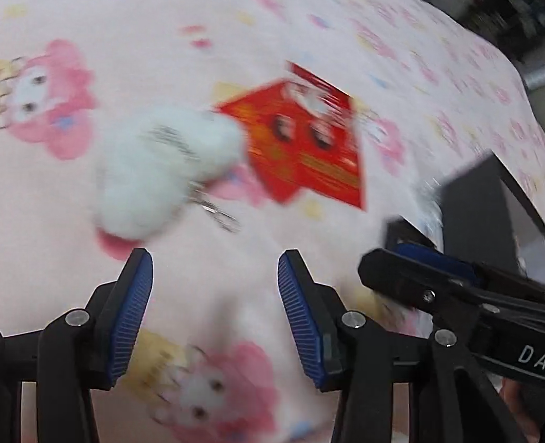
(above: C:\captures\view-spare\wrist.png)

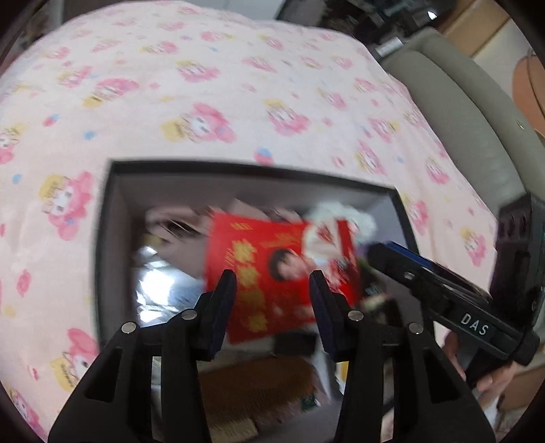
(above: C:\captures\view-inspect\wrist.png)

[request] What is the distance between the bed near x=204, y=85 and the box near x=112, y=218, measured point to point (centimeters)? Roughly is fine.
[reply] 31
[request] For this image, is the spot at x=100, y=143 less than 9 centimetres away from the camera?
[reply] no
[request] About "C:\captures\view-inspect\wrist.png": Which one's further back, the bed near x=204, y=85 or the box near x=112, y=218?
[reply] bed
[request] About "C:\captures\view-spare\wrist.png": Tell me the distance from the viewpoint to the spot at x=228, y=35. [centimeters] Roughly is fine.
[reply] 25
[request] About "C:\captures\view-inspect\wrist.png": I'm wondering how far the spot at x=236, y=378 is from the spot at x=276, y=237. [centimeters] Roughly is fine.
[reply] 12
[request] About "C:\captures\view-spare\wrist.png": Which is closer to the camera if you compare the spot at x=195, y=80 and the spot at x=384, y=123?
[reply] spot at x=195, y=80
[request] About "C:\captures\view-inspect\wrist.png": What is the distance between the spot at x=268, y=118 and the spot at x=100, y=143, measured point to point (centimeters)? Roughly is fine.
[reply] 27
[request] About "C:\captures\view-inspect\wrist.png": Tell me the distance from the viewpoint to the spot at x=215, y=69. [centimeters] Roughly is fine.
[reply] 34
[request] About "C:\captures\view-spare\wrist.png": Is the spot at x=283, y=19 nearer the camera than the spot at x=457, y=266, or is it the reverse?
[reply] spot at x=457, y=266
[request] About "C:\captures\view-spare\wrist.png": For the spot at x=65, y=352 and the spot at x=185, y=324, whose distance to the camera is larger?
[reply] spot at x=185, y=324
